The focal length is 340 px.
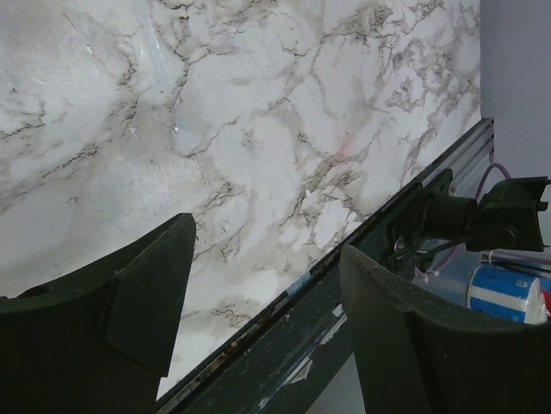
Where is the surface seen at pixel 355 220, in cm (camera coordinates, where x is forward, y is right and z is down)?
(37.8, 8.7, 1.0)

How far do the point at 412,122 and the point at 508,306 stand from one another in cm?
45.2

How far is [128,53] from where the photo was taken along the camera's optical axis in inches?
7.53

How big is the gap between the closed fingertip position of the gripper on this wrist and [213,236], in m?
0.108

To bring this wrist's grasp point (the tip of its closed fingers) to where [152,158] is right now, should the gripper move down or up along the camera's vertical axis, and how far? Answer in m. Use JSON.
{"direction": "up", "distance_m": 0.052}

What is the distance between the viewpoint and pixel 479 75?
59.5cm

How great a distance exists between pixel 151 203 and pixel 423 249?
1.354ft

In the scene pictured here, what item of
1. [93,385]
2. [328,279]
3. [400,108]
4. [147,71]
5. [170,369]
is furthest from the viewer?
[400,108]

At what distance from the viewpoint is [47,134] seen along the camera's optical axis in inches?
6.69

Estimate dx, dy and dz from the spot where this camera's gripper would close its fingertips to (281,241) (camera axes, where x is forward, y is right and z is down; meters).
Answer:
(0.150, 0.009, 0.008)

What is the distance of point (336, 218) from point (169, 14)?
0.233 m

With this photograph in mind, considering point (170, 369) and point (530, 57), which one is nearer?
point (170, 369)

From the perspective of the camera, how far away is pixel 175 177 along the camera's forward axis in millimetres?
222

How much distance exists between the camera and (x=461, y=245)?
0.630 m

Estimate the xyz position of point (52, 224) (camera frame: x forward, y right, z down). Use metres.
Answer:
(0.177, -0.119, 0.007)

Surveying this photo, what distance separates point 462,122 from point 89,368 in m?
0.639

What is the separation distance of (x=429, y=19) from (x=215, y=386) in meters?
0.492

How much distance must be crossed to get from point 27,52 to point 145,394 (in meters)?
0.166

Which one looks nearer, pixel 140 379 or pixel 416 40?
pixel 140 379

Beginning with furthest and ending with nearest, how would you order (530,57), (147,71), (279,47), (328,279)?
(530,57), (328,279), (279,47), (147,71)

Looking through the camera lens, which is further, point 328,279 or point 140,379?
point 328,279

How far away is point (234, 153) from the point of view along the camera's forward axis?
0.825 ft

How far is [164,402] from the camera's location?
0.242 metres

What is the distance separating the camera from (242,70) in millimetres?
247

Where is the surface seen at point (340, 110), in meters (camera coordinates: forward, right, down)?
(0.332, 0.062, -0.099)

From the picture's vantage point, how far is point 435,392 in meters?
0.065

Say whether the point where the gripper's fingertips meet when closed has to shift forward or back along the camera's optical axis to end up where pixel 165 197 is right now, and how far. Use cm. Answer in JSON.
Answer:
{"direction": "forward", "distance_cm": 7.0}
